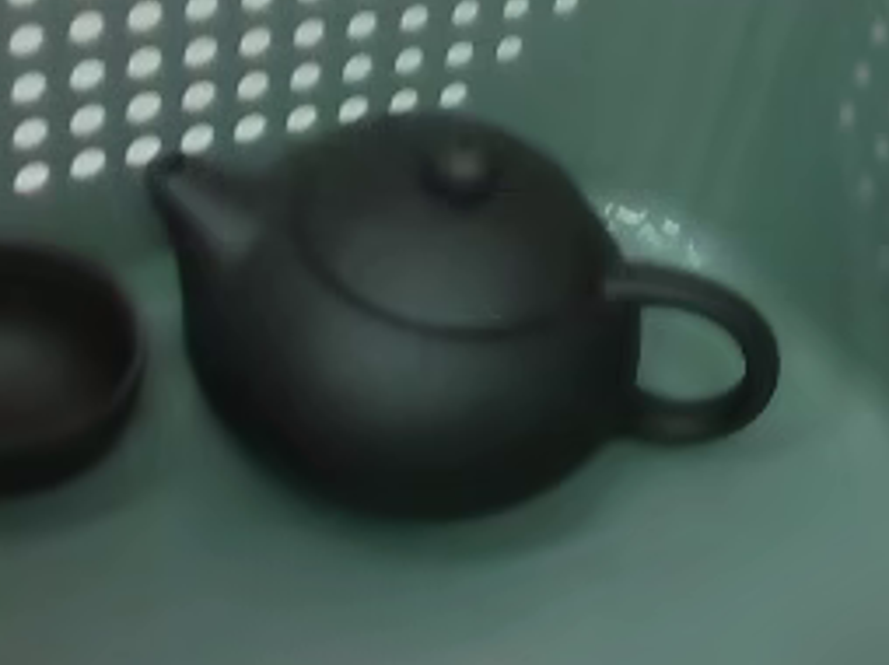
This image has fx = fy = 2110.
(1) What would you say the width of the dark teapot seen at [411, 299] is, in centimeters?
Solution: 8.5 centimeters
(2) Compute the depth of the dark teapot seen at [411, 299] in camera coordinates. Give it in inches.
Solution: 13.6 inches
